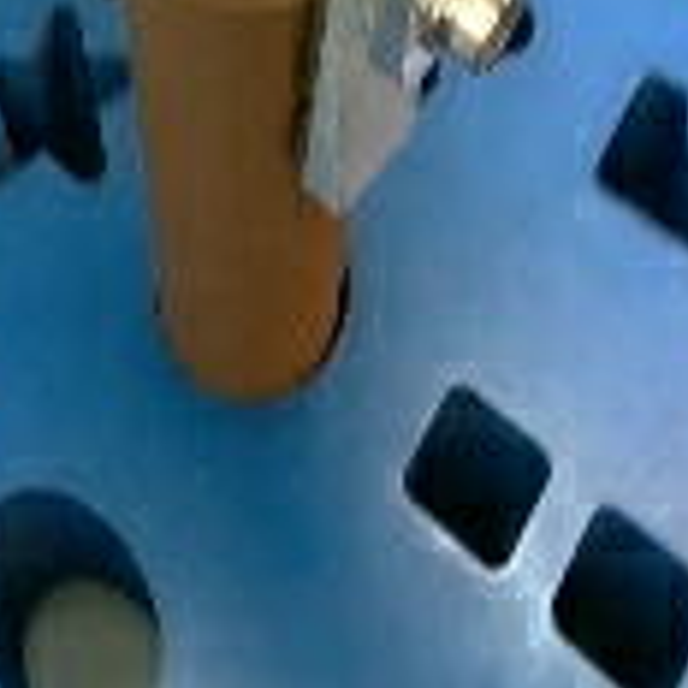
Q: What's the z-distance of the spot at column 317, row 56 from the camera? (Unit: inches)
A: 5.3 inches
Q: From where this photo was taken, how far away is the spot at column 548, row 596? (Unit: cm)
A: 19.2 centimetres
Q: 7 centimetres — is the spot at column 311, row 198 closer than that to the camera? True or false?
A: false
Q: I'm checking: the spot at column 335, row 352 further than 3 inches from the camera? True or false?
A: true
